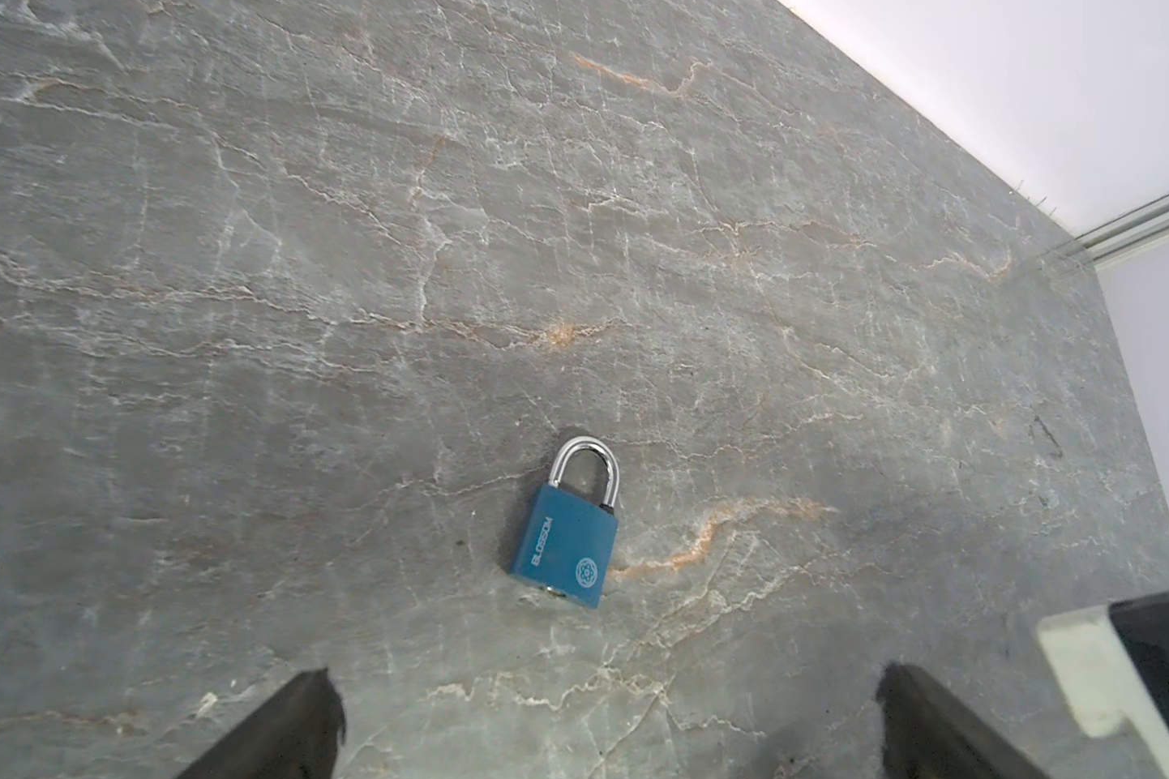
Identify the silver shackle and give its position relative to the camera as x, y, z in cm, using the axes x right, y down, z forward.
(-0.8, 2.0, 23.7)
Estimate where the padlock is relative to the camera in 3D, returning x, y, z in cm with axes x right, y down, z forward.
(-1.1, 5.2, 21.3)
